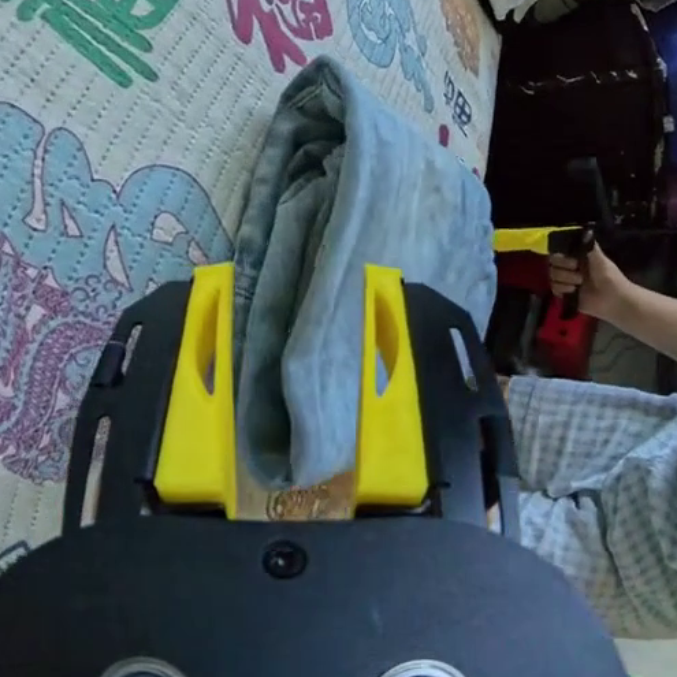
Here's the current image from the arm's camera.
Tell me which of the surface at x=89, y=8 and the surface at x=391, y=491 is more distant from the lens.
Answer:
The surface at x=89, y=8
If you measured straight from the surface at x=55, y=140 to the surface at x=391, y=491 with a ruler, what would you get in mm?
Answer:
185 millimeters
I'd like the distance from the camera to the surface at x=179, y=212. Answer in mm.
Answer:
181 millimeters
the surface at x=55, y=140 or the surface at x=576, y=58 nearer to camera
Answer:
The surface at x=55, y=140
